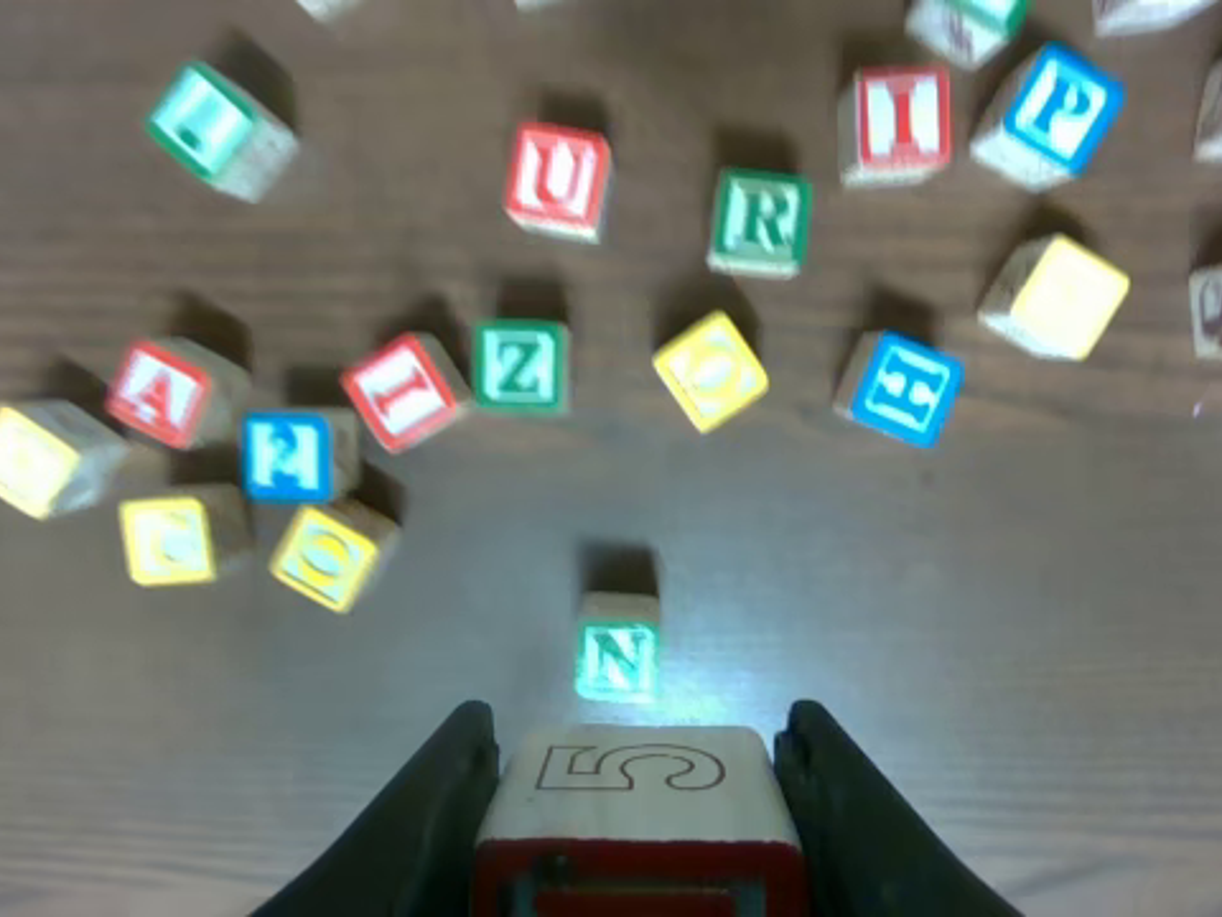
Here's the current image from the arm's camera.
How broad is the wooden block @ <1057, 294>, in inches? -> about 1.5 in
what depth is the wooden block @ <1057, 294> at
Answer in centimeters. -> about 27.3 cm
